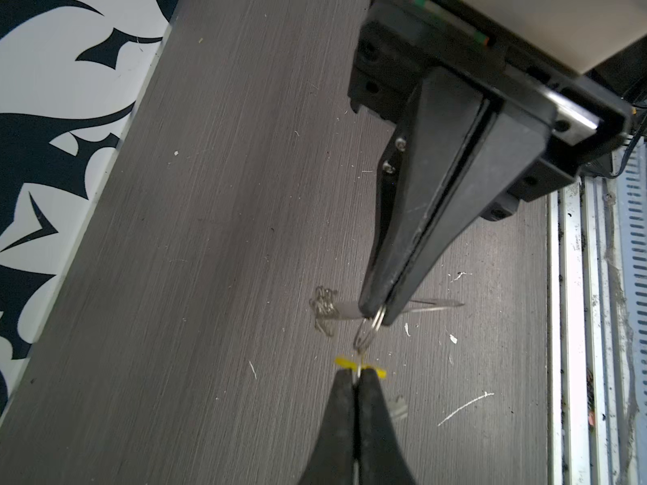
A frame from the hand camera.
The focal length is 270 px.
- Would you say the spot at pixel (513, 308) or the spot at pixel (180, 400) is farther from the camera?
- The spot at pixel (180, 400).
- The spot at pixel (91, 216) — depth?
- 19.8 inches.
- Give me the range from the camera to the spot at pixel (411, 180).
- 3.3 inches.
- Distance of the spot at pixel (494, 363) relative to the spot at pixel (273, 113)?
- 19.4 inches.
